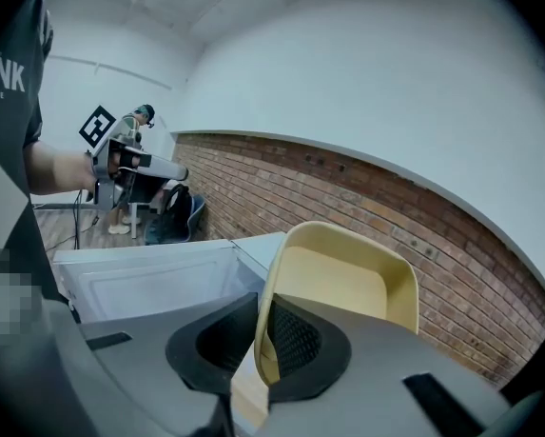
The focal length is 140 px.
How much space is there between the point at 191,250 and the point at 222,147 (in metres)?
1.253

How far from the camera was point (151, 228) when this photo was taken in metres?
1.114

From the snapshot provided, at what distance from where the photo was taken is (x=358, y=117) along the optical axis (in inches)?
19.92

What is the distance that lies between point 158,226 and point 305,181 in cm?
130.5

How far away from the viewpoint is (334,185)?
70.9cm

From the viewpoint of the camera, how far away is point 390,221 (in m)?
0.564

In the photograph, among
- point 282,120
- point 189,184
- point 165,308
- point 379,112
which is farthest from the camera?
point 189,184

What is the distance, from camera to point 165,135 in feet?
5.997

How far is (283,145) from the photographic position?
87.0cm

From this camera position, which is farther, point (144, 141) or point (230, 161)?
point (144, 141)

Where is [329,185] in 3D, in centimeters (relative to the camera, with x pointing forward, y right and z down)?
(72.2, 29.9, -17.5)

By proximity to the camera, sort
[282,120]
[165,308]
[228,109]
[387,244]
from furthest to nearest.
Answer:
[228,109], [282,120], [387,244], [165,308]

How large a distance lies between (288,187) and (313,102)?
483 millimetres

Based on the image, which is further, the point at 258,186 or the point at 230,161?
the point at 230,161

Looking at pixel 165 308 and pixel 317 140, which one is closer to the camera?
pixel 165 308

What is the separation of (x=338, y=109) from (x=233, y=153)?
86.4 cm

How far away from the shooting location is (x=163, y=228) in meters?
1.105

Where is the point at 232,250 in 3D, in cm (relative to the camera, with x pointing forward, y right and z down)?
(34.8, -10.0, 8.1)

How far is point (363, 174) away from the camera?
627 mm

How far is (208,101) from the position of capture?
1162 mm

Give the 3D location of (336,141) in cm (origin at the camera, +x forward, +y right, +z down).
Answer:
(56.6, 28.1, -33.8)

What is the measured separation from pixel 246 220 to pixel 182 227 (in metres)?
0.668
